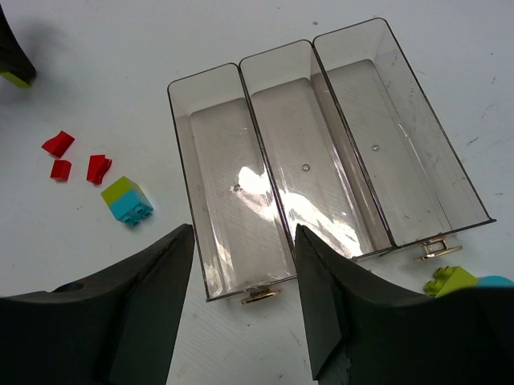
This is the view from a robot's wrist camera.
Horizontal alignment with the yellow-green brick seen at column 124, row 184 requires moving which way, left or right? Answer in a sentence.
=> The yellow-green brick seen at column 124, row 184 lies to the gripper's left.
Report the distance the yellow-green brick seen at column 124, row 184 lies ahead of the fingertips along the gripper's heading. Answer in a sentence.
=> Along the tool axis, the yellow-green brick seen at column 124, row 184 sits beyond the tool tip by 14.1 centimeters.
